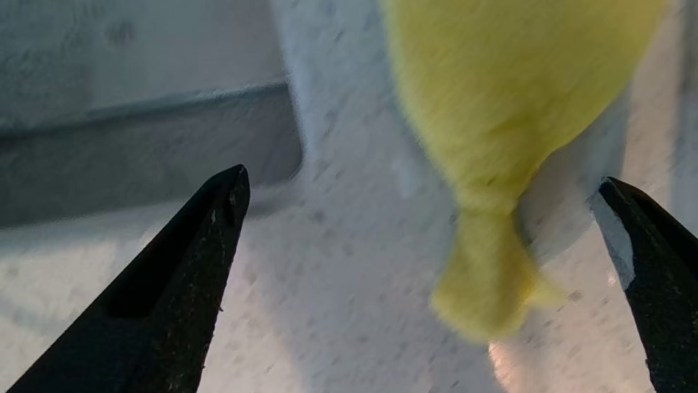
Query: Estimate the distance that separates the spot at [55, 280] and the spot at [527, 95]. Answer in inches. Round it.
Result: Roughly 6 in.
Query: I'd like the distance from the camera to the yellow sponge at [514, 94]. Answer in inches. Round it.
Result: 4 in from the camera.
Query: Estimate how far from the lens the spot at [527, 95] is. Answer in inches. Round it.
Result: Close to 4 in.
